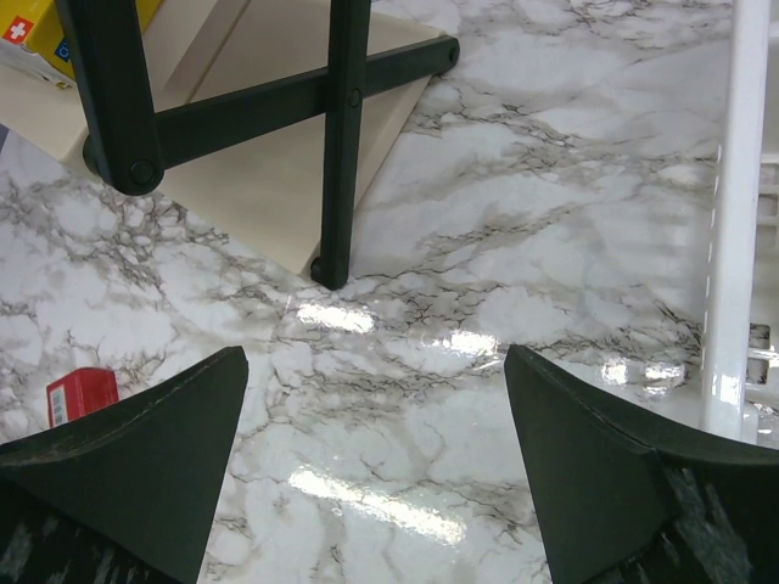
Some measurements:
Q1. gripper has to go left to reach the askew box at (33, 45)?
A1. Yes.

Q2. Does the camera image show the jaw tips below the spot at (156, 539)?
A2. No.

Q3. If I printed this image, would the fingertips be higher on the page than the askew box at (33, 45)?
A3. No.

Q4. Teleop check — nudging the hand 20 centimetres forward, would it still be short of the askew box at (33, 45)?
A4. No.

